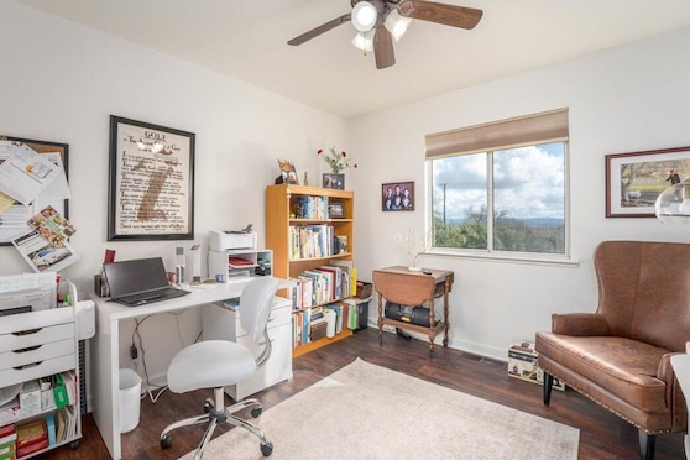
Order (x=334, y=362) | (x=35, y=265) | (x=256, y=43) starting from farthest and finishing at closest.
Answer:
(x=334, y=362) > (x=256, y=43) > (x=35, y=265)

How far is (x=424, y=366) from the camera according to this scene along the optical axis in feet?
9.49

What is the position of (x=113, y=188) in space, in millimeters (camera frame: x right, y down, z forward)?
(-1552, -277, 2184)

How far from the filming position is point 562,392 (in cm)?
252

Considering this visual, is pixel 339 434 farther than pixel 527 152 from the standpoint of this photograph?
No

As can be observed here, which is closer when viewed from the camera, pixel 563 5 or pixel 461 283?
pixel 563 5

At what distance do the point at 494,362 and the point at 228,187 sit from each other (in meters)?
2.74

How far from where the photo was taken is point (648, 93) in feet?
8.05

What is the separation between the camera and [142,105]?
7.67 feet

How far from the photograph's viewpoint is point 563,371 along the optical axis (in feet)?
7.06

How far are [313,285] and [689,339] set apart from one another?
2.58 metres

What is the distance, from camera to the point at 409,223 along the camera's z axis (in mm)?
3635

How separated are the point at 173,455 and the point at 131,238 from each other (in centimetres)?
137

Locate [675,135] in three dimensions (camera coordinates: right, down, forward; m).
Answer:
(2.20, -0.63, 2.38)

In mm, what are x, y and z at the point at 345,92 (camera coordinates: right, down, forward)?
(-3, -1326, 3241)

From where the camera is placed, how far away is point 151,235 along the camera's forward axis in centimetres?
238

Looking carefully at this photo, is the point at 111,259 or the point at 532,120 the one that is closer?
the point at 111,259

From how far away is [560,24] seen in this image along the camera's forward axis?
7.21 ft

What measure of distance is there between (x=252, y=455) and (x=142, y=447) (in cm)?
61

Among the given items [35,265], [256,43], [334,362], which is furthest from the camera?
[334,362]

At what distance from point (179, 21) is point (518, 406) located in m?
3.28

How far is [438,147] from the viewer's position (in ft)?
11.2

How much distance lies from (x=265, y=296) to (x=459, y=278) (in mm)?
2113
